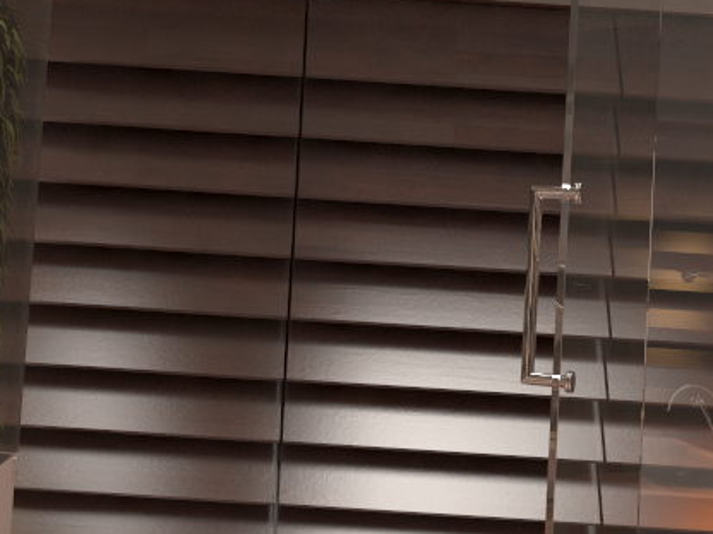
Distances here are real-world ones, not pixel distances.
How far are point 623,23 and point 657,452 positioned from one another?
1.07 metres

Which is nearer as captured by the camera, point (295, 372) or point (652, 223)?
point (652, 223)

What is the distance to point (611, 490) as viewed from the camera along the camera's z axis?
343 cm

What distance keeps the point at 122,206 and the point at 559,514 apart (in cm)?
218

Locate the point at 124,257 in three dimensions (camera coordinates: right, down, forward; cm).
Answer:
(-73, -3, 475)

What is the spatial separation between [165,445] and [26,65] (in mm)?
1713

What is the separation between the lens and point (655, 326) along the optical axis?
375 centimetres

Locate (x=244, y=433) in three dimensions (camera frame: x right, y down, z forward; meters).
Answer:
(-0.35, 0.51, 4.69)

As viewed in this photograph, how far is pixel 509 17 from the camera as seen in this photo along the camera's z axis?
4894 millimetres

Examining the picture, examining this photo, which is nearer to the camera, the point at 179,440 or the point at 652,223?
the point at 652,223

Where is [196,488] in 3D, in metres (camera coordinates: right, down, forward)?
(-0.49, 0.68, 4.69)

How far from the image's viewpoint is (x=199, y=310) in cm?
468

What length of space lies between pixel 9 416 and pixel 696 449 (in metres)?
1.64

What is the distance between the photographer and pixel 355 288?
15.6 ft

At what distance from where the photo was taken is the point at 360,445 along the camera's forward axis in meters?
4.71

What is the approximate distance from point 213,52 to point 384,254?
0.83 m

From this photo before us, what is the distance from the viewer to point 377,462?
15.7ft

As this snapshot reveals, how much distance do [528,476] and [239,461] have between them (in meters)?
0.90

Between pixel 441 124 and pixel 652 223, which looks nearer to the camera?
pixel 652 223

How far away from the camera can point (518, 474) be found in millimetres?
4815

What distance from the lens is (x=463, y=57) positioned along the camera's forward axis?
15.7 feet
